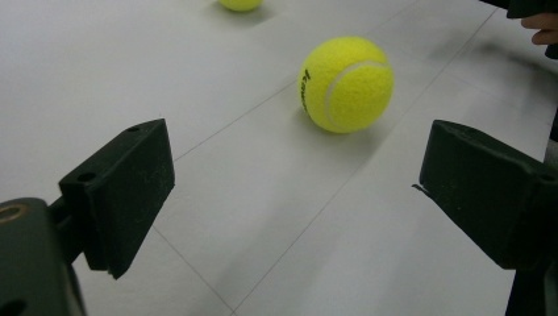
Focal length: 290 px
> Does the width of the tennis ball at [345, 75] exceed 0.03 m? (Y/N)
Y
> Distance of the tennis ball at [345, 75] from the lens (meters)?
0.175 m
